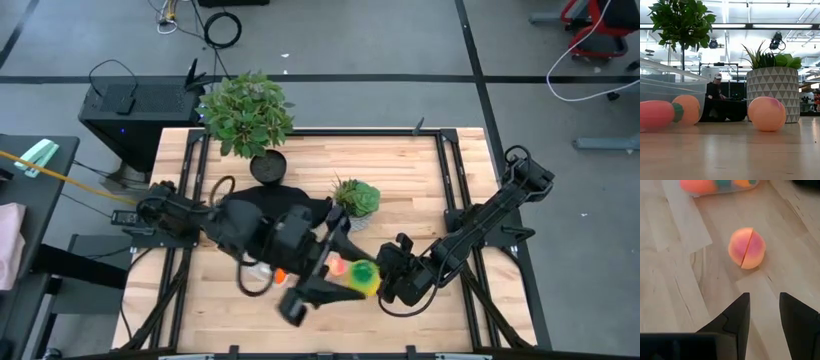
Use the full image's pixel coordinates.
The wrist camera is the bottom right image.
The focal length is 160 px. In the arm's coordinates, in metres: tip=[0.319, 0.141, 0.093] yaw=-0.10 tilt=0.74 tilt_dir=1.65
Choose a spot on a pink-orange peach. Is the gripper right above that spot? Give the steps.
Pink-orange peach: pixel (746, 247)
Spot straight below the gripper: (774, 315)
Error right in the picture ≈ -0.029 m
Error up in the picture ≈ 0.078 m
Picture right, in the arm's axes = (cos(yaw), sin(yaw)) = (cos(-0.10), sin(-0.10)) = (0.995, -0.100)
Picture up, in the arm's axes = (-sin(yaw), cos(yaw)) = (0.100, 0.995)
Move = error right · picture right + error up · picture up = -0.029 · (0.995, -0.100) + 0.078 · (0.100, 0.995) = (-0.021, 0.081) m
Target = tip + move = (0.319, 0.141) + (-0.021, 0.081) = (0.298, 0.222) m
Length of the move = √((-0.021)² + 0.081²) = 0.084 m
Lined up (within 0.02 m)? 0.084 ≥ 0.02, so no
